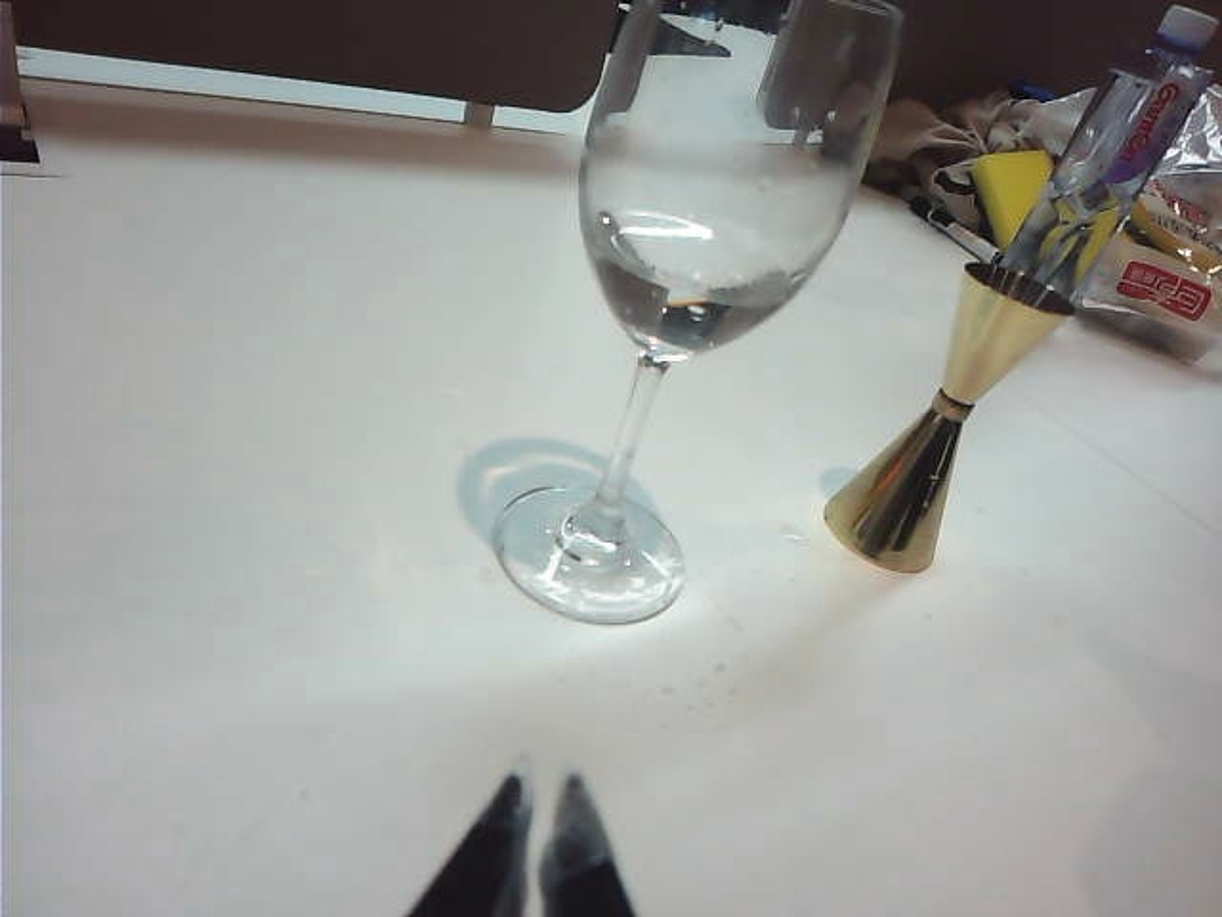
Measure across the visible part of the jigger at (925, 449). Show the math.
True size ≈ 13.0 cm
Endpoints: (866, 556), (1024, 275)
Size in the image = √((1024 - 866)² + (556 - 275)²) = 322 px
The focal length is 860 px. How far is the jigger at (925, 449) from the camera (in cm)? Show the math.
Depth = focal length · true size / size in the image = 860 · 13.0 / 322 = 34.7 cm
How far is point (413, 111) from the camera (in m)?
0.686
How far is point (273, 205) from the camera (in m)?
0.496
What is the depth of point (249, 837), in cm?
21.2
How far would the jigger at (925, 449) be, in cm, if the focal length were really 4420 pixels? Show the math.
Depth = focal length · true size / size in the image = 4420 · 13.0 / 322 = 178.4 cm
